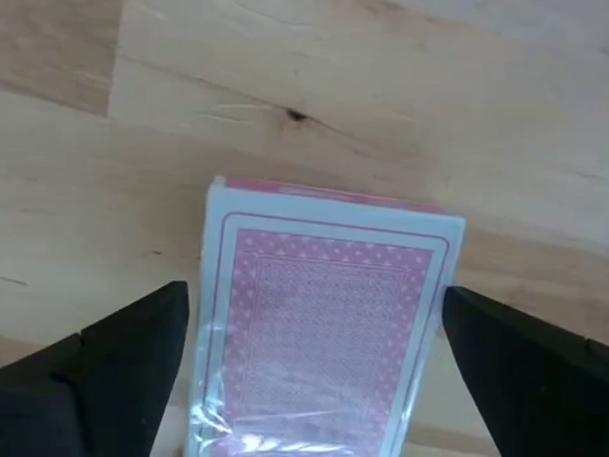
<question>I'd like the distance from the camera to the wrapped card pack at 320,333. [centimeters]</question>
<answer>11.1</answer>
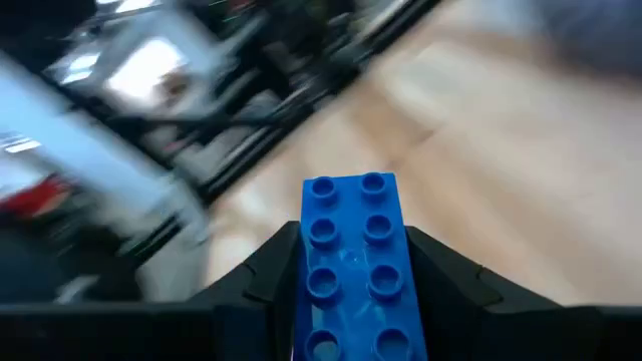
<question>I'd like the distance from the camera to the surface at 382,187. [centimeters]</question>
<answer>9.8</answer>
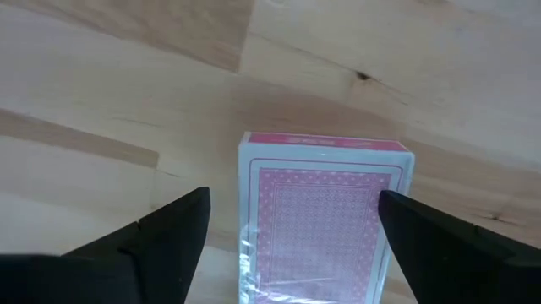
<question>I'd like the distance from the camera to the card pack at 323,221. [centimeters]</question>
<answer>10.9</answer>
